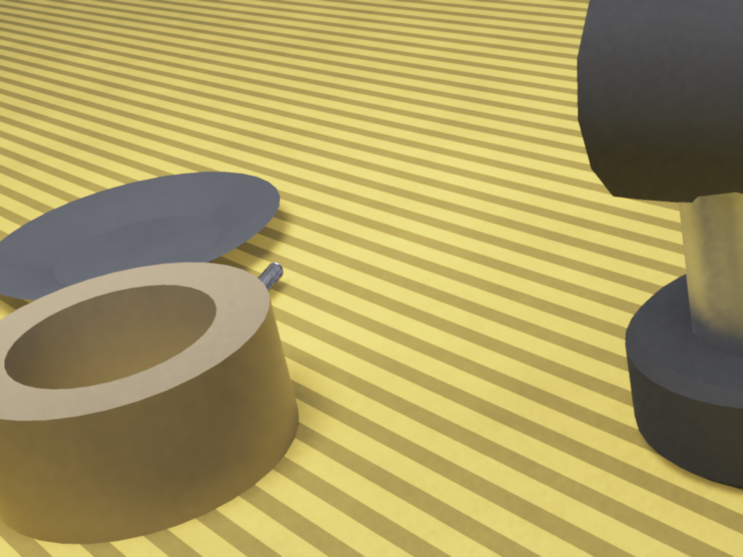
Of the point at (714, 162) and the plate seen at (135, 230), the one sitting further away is the plate seen at (135, 230).
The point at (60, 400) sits 43 centimetres from the camera.
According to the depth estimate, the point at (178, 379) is 43 centimetres from the camera.
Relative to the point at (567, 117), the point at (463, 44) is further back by 18 centimetres.
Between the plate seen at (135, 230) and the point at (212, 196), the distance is 4 centimetres.
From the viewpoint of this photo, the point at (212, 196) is 70 centimetres away.
